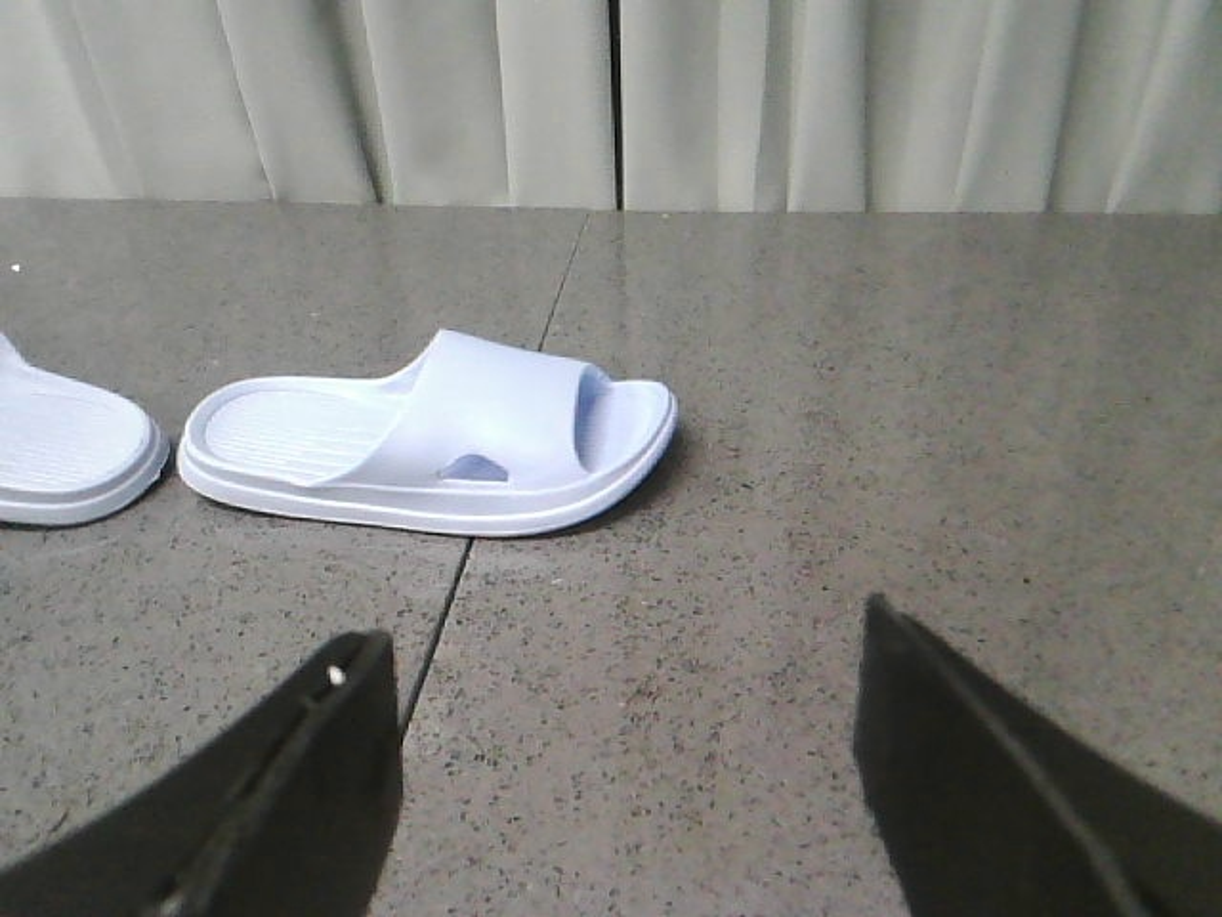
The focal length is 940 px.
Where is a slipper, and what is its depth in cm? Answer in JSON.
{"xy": [489, 438], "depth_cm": 41.8}
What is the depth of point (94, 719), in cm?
34.7
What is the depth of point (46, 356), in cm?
57.9
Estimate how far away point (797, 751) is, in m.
0.33
